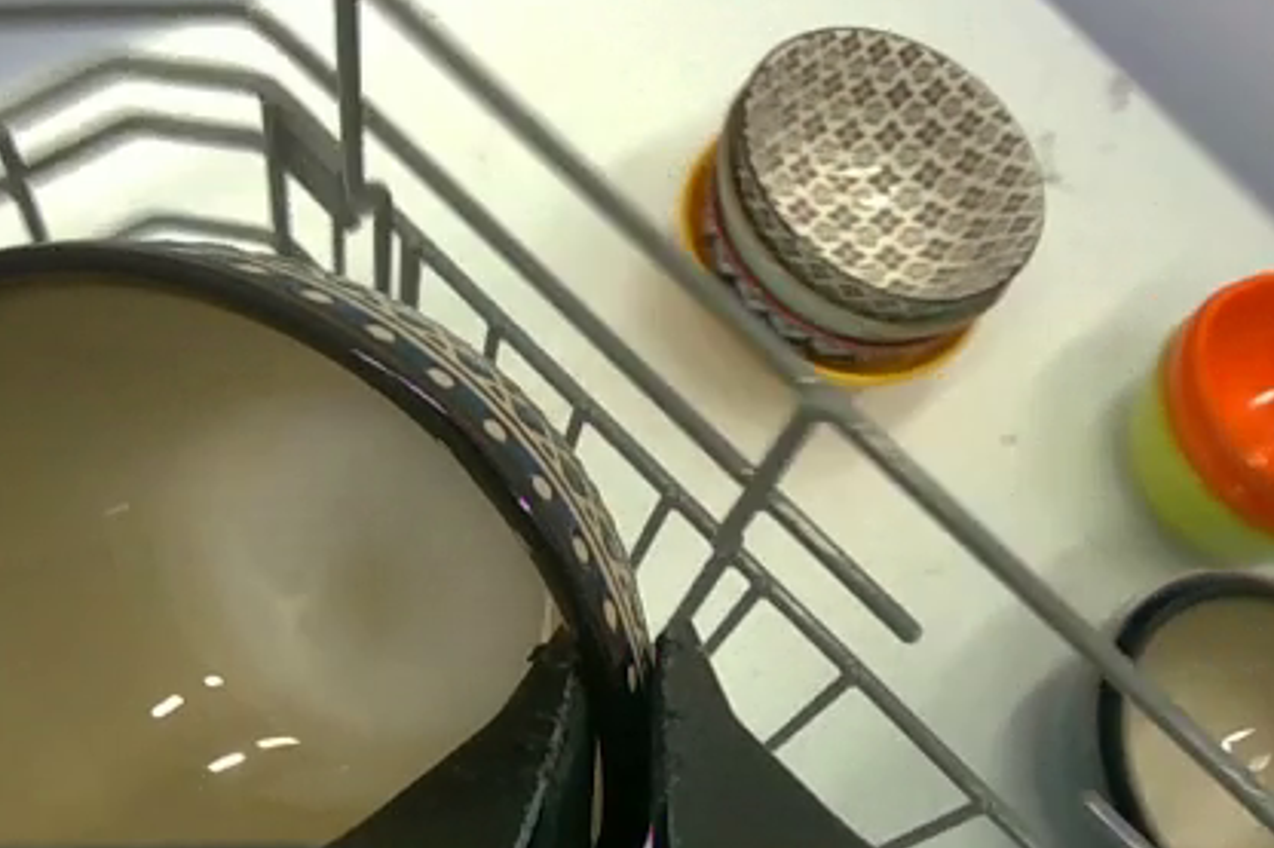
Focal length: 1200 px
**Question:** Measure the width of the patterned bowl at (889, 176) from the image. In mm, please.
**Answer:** 115 mm

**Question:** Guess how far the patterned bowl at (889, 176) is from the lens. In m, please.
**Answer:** 0.430 m

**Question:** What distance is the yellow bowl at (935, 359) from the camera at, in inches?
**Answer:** 17.9 in

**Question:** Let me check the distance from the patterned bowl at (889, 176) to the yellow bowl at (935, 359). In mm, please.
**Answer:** 71 mm

